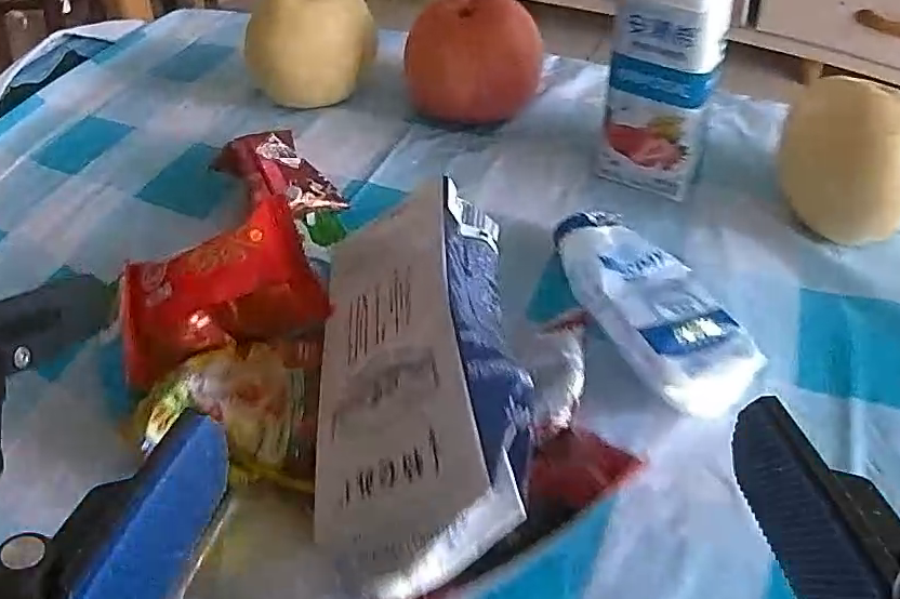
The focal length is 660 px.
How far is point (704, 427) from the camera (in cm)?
21.9
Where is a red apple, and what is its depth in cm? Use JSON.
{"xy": [473, 51], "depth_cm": 33.3}
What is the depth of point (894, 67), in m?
1.136
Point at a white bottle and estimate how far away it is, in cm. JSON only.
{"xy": [683, 344], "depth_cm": 21.7}
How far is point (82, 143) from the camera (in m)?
0.371
